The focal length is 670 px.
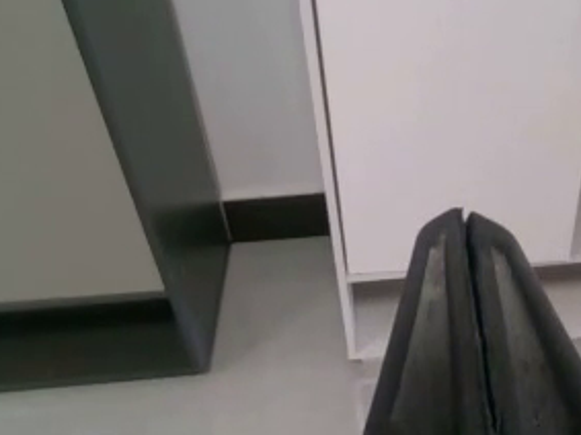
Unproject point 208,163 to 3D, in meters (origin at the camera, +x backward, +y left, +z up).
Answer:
(-1.071, 0.120, 0.080)

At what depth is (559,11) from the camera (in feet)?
2.012

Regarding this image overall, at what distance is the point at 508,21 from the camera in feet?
2.042

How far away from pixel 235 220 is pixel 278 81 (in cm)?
25.7

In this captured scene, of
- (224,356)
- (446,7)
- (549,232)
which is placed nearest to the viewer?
(446,7)

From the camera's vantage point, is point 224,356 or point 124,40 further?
point 224,356

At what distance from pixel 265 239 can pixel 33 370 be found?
1.303 ft

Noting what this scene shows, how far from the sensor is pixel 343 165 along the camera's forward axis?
726mm

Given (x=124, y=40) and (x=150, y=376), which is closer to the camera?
(x=124, y=40)

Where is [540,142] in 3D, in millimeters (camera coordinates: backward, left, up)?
(-698, -265, 80)

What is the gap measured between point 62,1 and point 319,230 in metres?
0.598

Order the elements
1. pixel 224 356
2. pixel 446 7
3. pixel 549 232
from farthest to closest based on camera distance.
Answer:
pixel 224 356, pixel 549 232, pixel 446 7

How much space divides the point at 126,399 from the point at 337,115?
1.634 ft

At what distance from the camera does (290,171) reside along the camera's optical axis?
1.104 metres

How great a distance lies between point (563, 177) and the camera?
0.721 m

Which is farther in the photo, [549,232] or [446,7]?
[549,232]

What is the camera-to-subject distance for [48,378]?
958 mm

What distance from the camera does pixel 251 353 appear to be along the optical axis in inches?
38.02

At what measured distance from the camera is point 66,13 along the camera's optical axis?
65.2 cm

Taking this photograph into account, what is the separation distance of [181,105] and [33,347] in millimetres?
382

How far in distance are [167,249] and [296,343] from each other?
247mm

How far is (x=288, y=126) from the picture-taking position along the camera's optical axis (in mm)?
1055

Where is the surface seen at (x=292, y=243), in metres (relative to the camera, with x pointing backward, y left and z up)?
(-1.149, -0.005, -0.044)
